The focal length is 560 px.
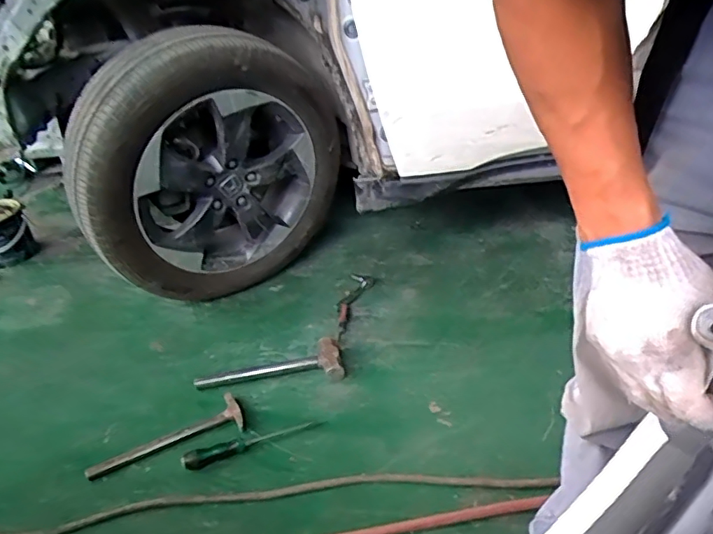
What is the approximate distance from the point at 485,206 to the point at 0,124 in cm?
127.7

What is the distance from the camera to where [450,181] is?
4.326 feet

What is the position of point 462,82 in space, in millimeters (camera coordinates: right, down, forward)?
(229, -401, 1216)

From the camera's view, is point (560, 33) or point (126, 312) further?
point (126, 312)

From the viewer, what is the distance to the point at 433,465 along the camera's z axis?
3.338ft

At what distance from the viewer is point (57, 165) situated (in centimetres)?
152.7

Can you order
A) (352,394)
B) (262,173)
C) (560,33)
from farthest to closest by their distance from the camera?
(262,173) → (352,394) → (560,33)

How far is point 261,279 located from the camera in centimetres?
148.8

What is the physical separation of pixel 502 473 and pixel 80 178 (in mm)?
962

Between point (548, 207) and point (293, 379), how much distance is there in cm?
94.4

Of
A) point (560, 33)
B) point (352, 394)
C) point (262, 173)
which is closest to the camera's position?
point (560, 33)

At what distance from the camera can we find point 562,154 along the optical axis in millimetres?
411

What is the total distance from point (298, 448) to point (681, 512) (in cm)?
75.7

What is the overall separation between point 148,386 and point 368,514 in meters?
0.545

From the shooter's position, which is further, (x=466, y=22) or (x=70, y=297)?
(x=70, y=297)

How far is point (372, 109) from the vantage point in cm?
124.9

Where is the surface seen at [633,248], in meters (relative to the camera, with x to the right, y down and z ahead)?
(0.194, -0.013, 0.392)

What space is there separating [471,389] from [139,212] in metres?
0.786

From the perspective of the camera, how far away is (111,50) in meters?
1.332

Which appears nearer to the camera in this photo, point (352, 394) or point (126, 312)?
point (352, 394)

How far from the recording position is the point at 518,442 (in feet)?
3.446

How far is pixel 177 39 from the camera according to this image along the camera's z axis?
1.084 m

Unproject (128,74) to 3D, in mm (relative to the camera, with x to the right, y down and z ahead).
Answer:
(-426, -360, 1047)
